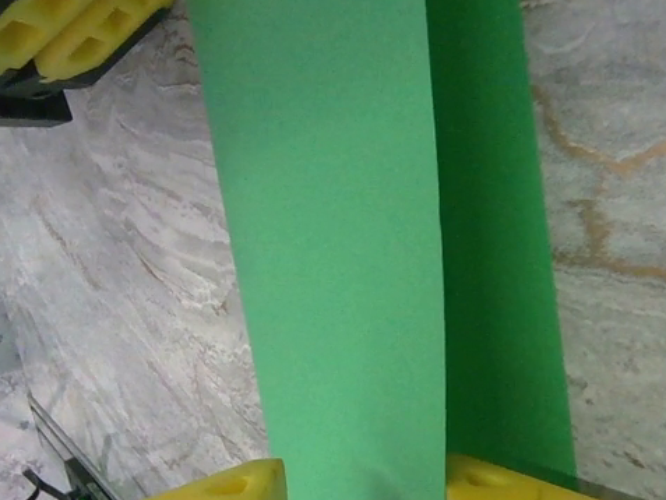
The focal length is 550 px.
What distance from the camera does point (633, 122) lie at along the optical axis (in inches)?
2.80

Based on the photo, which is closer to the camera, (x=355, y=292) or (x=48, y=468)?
(x=355, y=292)

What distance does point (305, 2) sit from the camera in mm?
114

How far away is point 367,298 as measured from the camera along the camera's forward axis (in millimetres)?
117

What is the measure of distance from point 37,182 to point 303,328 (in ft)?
0.929

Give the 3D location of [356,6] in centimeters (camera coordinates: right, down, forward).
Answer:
(0.4, -4.5, 10.4)

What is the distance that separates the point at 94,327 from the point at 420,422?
274mm

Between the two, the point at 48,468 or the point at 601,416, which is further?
the point at 48,468

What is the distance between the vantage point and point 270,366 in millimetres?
161

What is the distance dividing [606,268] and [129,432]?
31.6cm

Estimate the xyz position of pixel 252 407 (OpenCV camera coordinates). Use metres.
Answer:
(-0.028, 0.054, 0.184)

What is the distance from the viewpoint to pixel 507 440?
0.318 feet

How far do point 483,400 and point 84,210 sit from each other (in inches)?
9.65

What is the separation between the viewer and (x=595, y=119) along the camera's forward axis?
2.95 inches

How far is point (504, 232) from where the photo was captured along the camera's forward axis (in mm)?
89

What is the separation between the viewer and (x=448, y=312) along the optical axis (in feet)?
0.335

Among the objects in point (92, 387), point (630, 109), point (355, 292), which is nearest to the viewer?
point (630, 109)

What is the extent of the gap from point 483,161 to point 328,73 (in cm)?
4.1

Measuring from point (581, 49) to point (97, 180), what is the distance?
0.229 metres

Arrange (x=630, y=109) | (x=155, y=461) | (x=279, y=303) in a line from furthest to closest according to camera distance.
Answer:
(x=155, y=461) → (x=279, y=303) → (x=630, y=109)

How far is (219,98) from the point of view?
0.495 feet

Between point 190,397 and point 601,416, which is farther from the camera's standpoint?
point 190,397

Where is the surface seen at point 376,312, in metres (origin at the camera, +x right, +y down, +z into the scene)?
(0.009, 0.013, 0.116)
